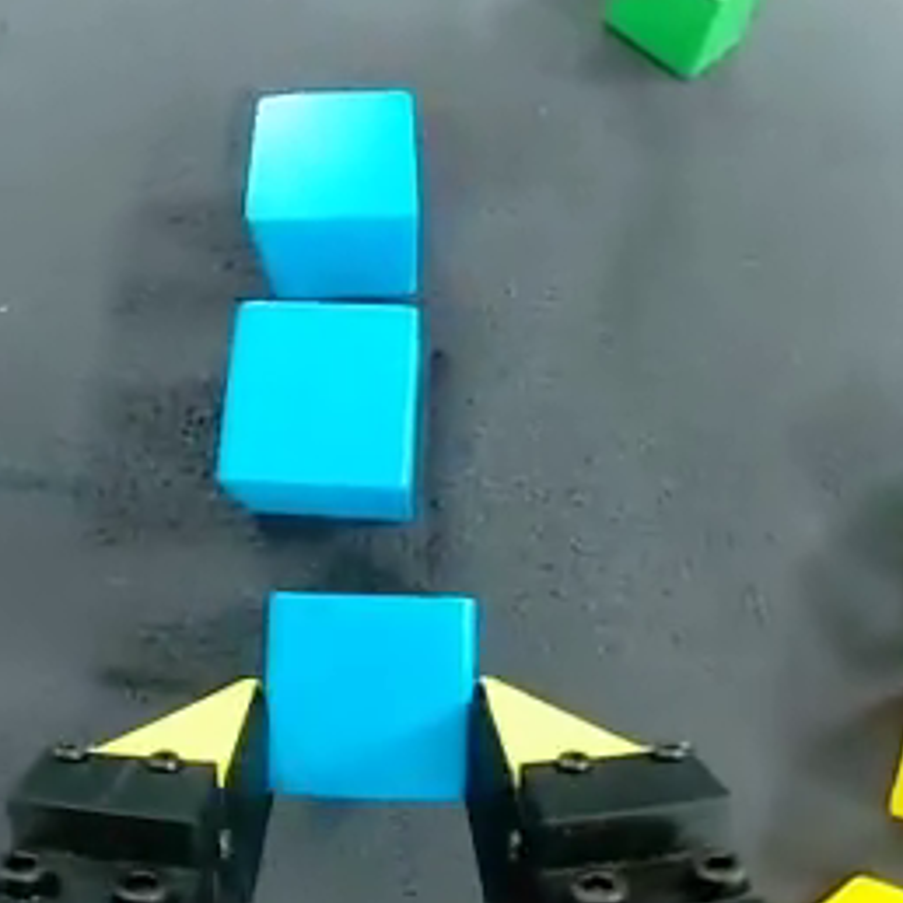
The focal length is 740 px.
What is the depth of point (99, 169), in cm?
16.6
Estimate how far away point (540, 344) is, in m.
0.146
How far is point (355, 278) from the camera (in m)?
0.142
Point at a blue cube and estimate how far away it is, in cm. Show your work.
Location: (337, 152)
Opposite edges: (246, 196), (418, 196)
Span in the image = 418 − 246 = 172 px
Actual span ≈ 3.0 cm
Distance from the camera = focal length × actual span ÷ span in the image = 740 × 3.0 ÷ 172 = 12.9 cm
